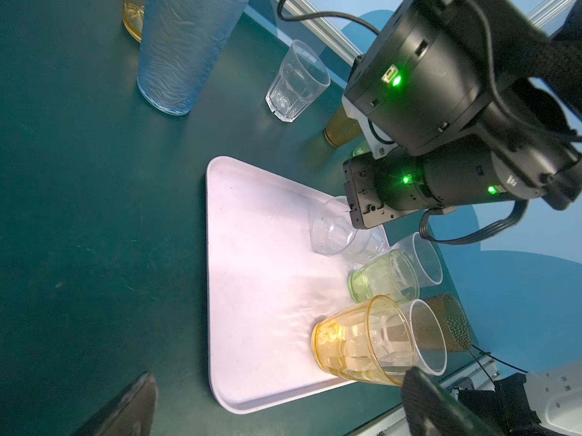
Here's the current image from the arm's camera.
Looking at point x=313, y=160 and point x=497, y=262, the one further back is point x=497, y=262.
